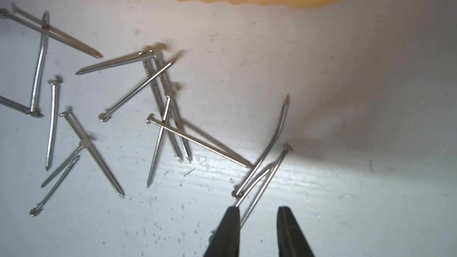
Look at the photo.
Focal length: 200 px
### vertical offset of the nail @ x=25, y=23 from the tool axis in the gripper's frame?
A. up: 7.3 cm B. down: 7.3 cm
A

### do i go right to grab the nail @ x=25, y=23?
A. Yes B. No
B

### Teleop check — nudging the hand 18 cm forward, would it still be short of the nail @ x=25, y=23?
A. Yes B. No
B

